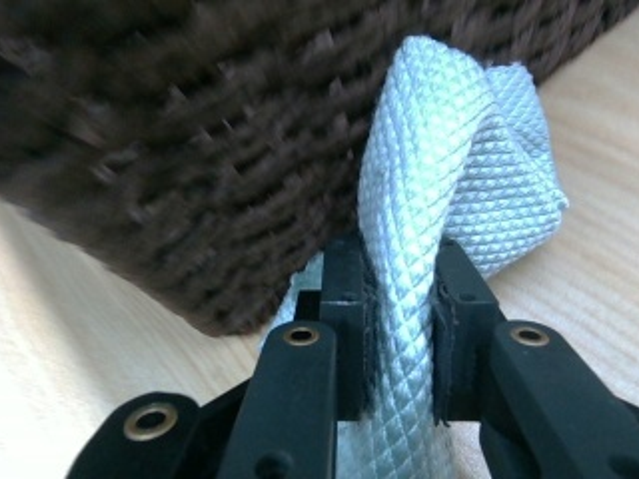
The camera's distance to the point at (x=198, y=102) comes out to 7 cm.
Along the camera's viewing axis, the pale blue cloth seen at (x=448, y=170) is 8 cm out.
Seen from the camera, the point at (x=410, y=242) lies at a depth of 8 cm.
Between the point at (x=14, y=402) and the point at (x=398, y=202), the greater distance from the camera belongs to the point at (x=14, y=402).
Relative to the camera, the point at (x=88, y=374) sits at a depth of 14 cm.
